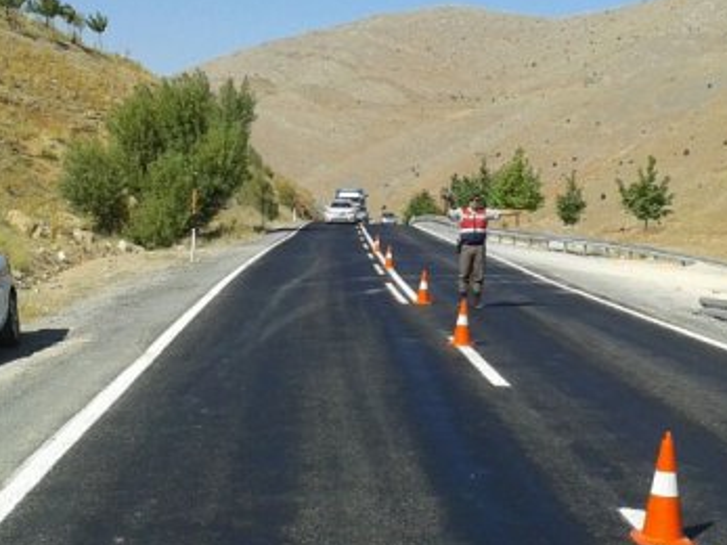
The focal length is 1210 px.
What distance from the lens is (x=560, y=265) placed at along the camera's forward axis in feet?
120

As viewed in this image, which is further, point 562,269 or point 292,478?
point 562,269

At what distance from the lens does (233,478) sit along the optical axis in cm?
761

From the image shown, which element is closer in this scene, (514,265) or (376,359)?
(376,359)

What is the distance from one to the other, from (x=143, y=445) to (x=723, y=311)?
12528 mm

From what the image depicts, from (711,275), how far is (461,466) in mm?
28923

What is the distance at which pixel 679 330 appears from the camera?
17.9 meters

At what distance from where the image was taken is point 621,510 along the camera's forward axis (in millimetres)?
6803

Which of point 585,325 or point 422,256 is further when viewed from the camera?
point 422,256

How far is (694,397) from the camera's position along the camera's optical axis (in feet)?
36.4

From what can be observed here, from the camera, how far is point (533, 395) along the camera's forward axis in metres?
11.0

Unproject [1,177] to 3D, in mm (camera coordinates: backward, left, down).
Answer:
(-40549, 11756, -3106)

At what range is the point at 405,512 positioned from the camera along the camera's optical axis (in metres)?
6.77

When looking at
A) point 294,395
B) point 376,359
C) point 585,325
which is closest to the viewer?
point 294,395

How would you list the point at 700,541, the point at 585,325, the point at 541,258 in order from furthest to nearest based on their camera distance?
the point at 541,258, the point at 585,325, the point at 700,541

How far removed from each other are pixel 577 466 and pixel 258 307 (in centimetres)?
1218

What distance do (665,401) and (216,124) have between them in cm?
4104

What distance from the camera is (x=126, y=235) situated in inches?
1617

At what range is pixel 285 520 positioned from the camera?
21.7ft

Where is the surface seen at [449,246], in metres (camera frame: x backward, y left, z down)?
(-48.78, -3.49, -1.05)

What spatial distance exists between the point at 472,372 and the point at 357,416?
291cm

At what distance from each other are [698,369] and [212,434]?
631 centimetres

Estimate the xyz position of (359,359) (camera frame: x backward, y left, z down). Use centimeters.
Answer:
(-1344, 4, 96)
